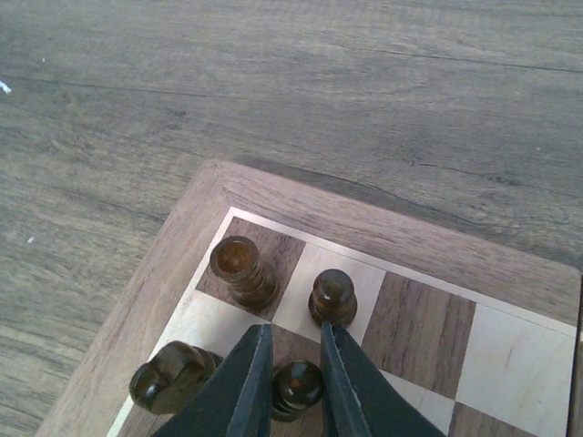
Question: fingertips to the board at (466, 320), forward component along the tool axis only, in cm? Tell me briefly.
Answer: Roughly 1.6 cm ahead of the tips.

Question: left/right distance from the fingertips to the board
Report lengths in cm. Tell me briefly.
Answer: About 5.4 cm to the right, I think.

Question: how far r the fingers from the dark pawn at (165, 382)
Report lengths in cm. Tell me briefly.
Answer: About 3.4 cm straight-line.

